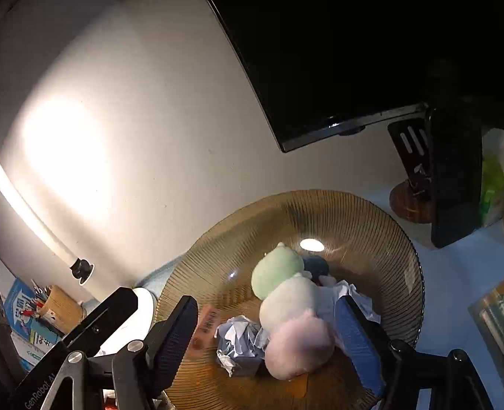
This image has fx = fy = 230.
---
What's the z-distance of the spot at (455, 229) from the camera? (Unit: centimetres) The depth is 18.9 cm.
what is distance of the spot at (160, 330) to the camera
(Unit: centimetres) 7.9 cm or so.
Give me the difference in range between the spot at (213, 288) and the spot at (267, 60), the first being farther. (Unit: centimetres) The spot at (213, 288) is 14.8 cm farther back.
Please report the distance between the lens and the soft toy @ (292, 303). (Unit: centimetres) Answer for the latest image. The depth is 15.7 cm.
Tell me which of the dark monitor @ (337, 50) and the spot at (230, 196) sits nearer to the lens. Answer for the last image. I'd say the dark monitor @ (337, 50).
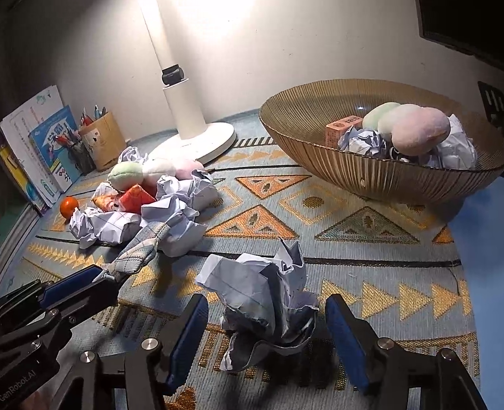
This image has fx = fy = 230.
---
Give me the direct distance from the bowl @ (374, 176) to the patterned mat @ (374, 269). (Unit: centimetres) I'd say 6.5 cm.
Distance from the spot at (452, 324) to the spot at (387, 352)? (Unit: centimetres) Roughly 9.0 cm.
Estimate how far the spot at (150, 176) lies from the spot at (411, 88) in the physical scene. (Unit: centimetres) About 36.9 cm.
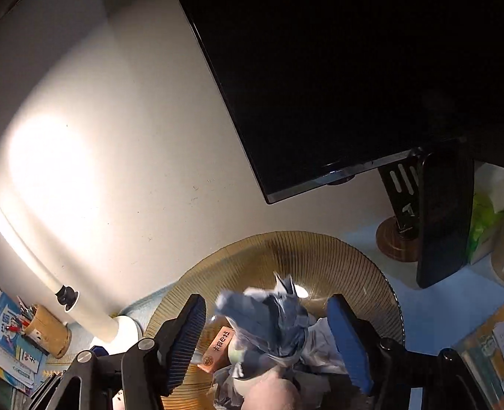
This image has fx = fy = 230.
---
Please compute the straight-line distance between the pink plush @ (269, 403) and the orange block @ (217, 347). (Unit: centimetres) Around 11.1 cm, point to point.
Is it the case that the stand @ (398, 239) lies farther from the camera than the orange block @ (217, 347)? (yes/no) Yes.
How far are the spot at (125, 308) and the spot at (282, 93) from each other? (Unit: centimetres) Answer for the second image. Approximately 29.2 cm.
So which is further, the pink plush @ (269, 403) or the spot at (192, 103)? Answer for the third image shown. The spot at (192, 103) lies farther out.
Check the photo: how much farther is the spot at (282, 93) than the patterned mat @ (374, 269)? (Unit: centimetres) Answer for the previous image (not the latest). I'd say 12.8 cm.
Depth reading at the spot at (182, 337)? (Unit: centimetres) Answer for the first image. Maybe 8.5 cm.
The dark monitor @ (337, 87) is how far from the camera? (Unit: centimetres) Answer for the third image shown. It's 12.8 cm away.
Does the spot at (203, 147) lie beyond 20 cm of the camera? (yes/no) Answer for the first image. Yes.
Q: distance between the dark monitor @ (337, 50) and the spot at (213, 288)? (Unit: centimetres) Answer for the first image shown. ~29.3 cm
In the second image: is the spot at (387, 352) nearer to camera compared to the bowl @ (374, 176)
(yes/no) Yes.
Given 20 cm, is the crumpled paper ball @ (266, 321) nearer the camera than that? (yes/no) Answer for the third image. Yes.
